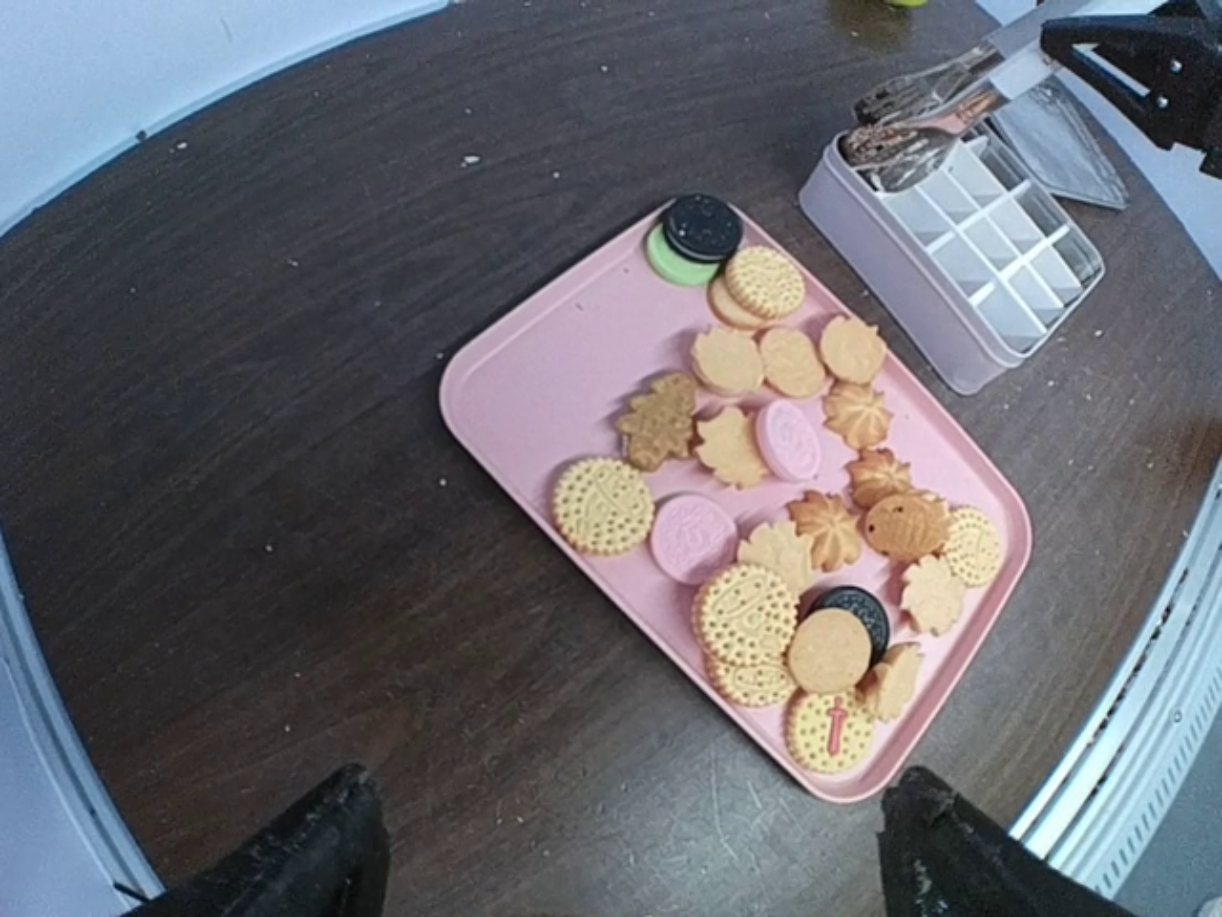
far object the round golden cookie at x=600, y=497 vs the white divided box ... white divided box
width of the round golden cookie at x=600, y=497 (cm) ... 5
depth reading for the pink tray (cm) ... 32
